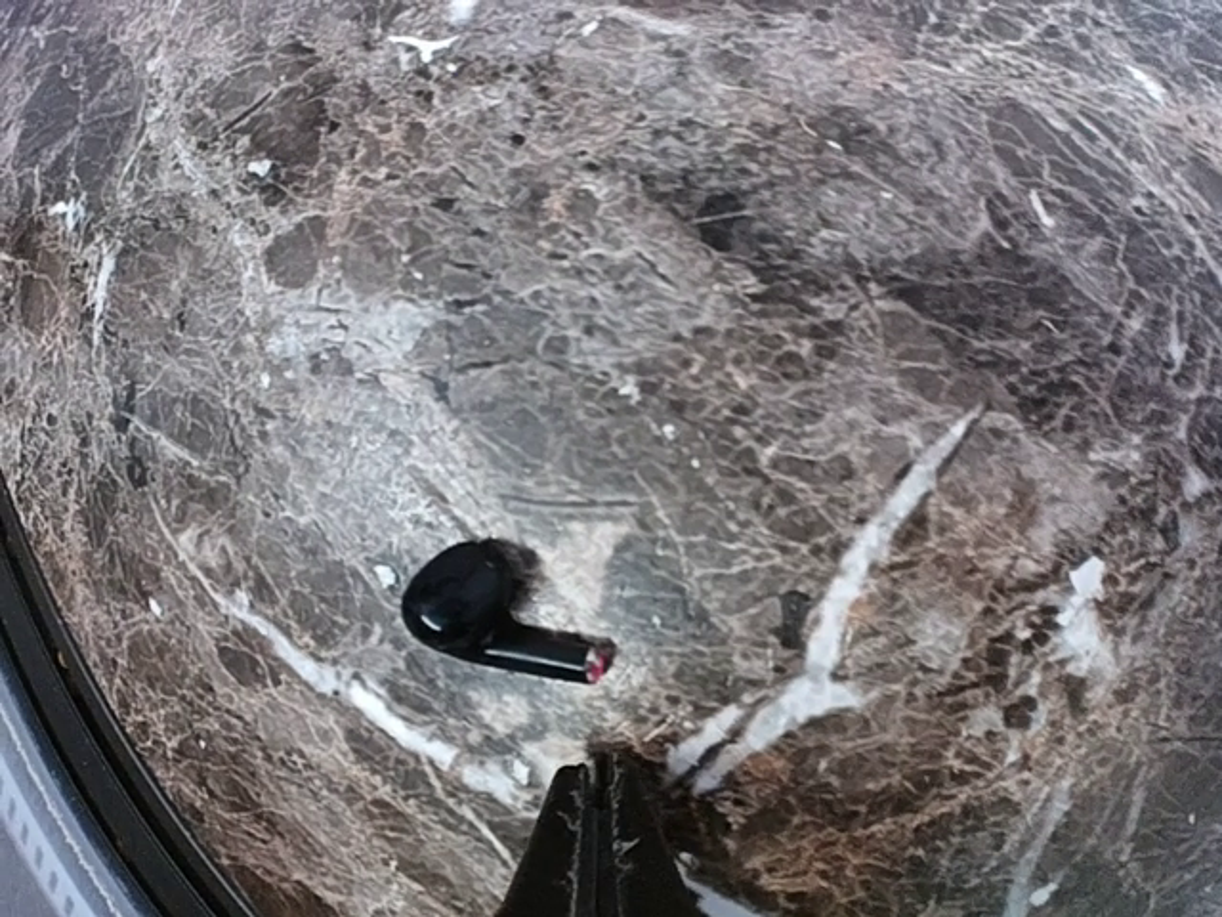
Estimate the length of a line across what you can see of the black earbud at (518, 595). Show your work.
Actual span: about 1.9 cm
Endpoints: (495, 667), (532, 555)
Span in pixels = sqrt((532 - 495)^2 + (667 - 555)^2) = 118 px
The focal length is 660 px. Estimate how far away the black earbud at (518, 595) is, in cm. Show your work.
Distance = focal length * actual span / span in pixels = 660 * 1.9 / 118 = 10.6 cm
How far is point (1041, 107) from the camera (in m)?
0.081
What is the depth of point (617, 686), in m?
0.097
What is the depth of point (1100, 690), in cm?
7.5
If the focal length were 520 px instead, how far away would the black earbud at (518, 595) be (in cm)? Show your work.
Distance = focal length * actual span / span in pixels = 520 * 1.9 / 118 = 8.4 cm
